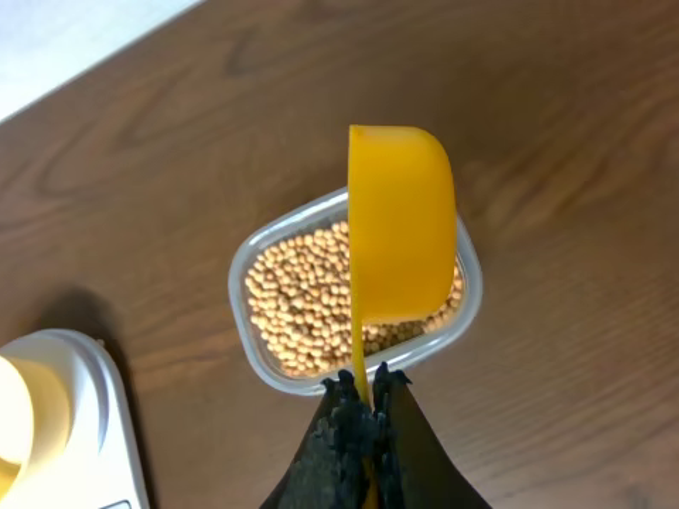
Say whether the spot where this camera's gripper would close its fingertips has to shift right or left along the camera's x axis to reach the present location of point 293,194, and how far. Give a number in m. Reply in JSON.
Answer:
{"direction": "left", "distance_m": 0.042}

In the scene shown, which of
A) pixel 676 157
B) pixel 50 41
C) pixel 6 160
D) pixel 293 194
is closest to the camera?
pixel 676 157

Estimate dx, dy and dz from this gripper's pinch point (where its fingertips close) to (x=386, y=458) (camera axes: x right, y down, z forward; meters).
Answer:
(0.004, -0.004, -0.028)

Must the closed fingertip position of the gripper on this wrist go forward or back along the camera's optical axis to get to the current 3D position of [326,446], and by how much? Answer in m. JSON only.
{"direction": "back", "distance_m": 0.022}

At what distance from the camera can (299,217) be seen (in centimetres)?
31.1

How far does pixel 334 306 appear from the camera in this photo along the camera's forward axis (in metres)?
0.310

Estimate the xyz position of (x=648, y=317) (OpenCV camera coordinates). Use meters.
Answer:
(0.209, 0.043, 0.301)

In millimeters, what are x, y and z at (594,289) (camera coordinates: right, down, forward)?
(179, 24, 315)

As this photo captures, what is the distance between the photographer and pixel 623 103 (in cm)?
33.2

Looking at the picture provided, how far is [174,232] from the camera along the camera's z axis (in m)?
0.426

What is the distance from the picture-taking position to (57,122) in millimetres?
495

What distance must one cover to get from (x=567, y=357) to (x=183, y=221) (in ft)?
1.107

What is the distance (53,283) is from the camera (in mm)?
456

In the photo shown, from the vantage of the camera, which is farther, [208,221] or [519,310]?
[208,221]

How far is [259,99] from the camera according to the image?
42.6cm

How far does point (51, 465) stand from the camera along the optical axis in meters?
0.362

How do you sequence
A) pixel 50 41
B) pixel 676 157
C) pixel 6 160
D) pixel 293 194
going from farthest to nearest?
pixel 6 160
pixel 50 41
pixel 293 194
pixel 676 157

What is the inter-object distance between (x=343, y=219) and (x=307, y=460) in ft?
0.852

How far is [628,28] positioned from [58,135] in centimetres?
54.2

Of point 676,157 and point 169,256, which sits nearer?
point 676,157

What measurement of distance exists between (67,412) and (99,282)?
0.122m

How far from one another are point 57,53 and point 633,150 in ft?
1.751

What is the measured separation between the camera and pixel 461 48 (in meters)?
0.378

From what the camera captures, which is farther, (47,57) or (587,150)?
(47,57)

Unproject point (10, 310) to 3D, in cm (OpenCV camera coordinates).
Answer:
(-32.8, 5.6, 46.6)

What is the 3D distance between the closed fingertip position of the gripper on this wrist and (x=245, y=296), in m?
0.230

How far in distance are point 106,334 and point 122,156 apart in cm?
17.5
